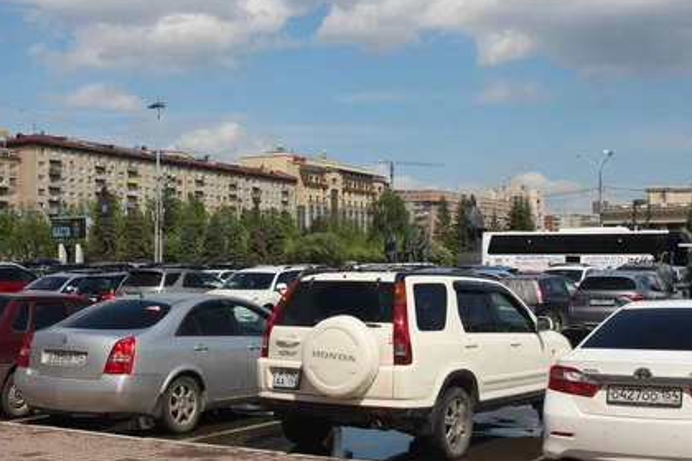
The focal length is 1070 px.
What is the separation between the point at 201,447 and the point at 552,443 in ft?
11.6

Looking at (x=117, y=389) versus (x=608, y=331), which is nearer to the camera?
(x=608, y=331)

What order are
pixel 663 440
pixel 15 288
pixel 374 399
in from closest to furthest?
pixel 663 440 → pixel 374 399 → pixel 15 288

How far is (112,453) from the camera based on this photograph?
9830mm

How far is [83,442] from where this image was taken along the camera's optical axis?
10.5 m

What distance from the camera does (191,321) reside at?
39.2ft

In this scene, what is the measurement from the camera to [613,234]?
57888mm

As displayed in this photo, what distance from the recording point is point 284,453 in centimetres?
989

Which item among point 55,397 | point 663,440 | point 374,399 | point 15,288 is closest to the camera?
point 663,440

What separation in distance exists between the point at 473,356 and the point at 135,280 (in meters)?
19.6

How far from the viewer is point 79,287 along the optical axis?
2907 centimetres

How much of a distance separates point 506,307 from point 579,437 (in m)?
3.24

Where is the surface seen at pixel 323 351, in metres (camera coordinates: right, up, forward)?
(-0.20, -1.08, 9.60)

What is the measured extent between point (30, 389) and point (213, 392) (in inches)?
76.0

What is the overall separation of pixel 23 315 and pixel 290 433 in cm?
452

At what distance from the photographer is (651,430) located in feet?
25.1

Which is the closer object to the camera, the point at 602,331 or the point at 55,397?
the point at 602,331

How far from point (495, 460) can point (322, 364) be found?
1897 millimetres

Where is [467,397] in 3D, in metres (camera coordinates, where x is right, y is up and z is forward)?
(1.15, -1.58, 10.14)

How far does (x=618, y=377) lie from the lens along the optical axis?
7873mm

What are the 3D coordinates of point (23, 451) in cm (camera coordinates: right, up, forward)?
(-295, -203, 993)

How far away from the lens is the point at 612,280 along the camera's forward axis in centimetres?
2564

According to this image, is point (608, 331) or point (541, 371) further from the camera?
point (541, 371)
